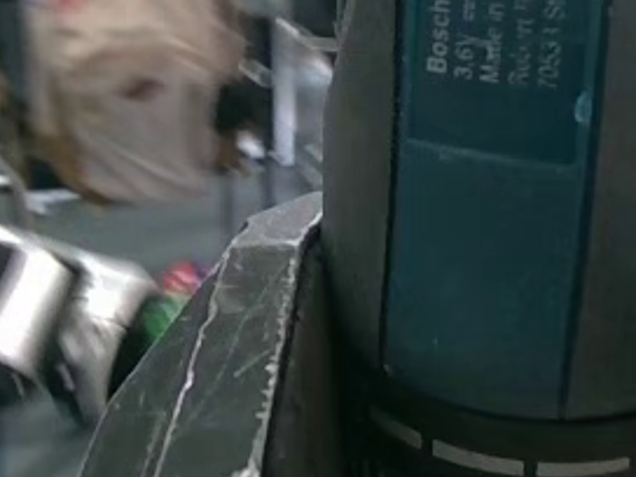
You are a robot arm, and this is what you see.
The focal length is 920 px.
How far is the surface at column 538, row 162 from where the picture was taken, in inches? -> About 2.5 inches.
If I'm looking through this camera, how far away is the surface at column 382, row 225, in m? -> About 0.071 meters.
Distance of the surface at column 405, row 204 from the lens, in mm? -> About 69 millimeters.
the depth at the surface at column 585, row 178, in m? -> About 0.063 meters.
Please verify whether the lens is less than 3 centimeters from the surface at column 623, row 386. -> No.
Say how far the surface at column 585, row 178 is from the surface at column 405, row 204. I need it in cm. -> About 1.4 centimeters.
